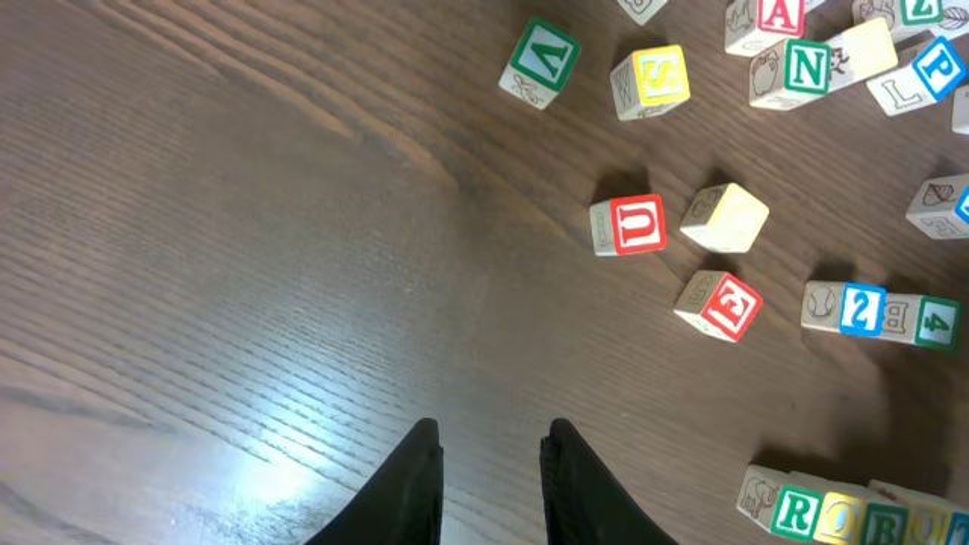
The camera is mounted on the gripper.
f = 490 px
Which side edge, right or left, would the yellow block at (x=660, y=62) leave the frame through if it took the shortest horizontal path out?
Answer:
right
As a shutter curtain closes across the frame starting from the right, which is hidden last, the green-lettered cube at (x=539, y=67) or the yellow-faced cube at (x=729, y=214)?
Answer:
the green-lettered cube
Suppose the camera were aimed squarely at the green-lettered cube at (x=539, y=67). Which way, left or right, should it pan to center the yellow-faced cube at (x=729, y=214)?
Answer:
right
